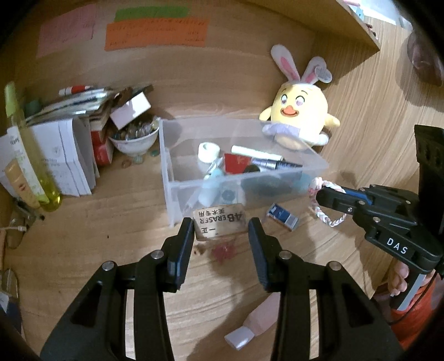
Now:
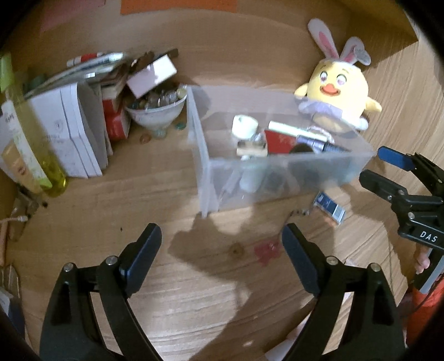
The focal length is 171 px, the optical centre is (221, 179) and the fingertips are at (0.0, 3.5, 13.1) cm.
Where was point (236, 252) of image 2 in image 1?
[196, 253]
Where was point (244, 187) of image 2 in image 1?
[202, 202]
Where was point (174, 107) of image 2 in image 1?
[149, 137]
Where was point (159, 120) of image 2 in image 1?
[137, 148]
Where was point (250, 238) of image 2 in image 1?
[208, 242]
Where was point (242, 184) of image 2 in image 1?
[201, 200]
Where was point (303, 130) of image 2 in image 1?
[260, 152]
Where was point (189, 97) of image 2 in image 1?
[159, 131]
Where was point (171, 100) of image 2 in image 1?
[146, 132]
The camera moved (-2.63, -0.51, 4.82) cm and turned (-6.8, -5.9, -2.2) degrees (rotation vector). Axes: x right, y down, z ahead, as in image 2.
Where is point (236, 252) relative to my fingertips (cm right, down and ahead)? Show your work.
Match in image 1: (196, 253)
Lens distortion: too large to triangulate
Estimated depth ≈ 15.4 cm
Right of the camera ≈ 1.4 cm
Down from the camera ≈ 7.0 cm
From the fingertips = (right, down, depth) − fingertips = (1.4, 7.0, 15.4) − (0.0, 3.5, 13.1) = (1.4, 3.5, 2.3) cm
Between the fingers? no
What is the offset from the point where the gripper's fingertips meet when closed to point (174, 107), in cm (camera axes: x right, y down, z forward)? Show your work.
Match in image 1: (149, 137)
Lens distortion: small
With the camera's turn undone = (149, 137) rotated by (6.8, 5.9, 2.2) degrees = (169, 114)
Shift in y = 114 − 107 = 7 px, too small to triangulate
Estimated depth ≈ 22.9 cm
Right of the camera ≈ -6.9 cm
Down from the camera ≈ -10.7 cm
From the fingertips = (right, down, depth) − fingertips = (-6.9, -10.7, 22.9) − (0.0, 3.5, 13.1) = (-6.9, -14.2, 9.8) cm
Between the fingers? no
